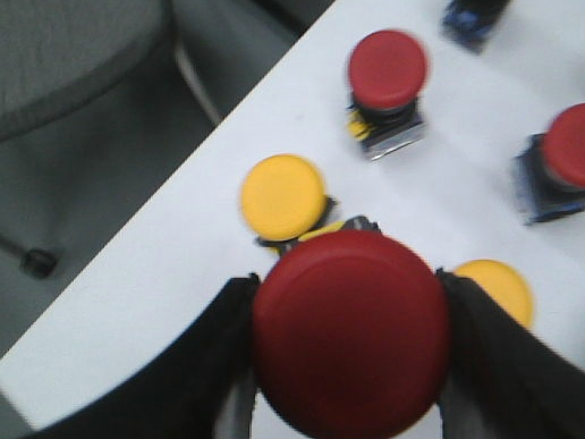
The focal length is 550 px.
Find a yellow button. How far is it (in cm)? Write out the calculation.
Location: (282, 190)
Opposite edges: (240, 197), (325, 197)
Span in pixels = 325 - 240 = 85 px
Actual span ≈ 3.7 cm
Depth = focal length * actual span / span in pixels = 550 * 3.7 / 85 = 23.9 cm
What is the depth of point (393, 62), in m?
0.25
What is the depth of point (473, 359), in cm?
9.8
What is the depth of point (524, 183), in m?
0.28
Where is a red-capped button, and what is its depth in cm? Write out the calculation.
Location: (353, 331)
Opposite edges: (254, 338), (449, 338)
Span in pixels = 449 - 254 = 195 px
Actual span ≈ 3.8 cm
Depth = focal length * actual span / span in pixels = 550 * 3.8 / 195 = 10.7 cm
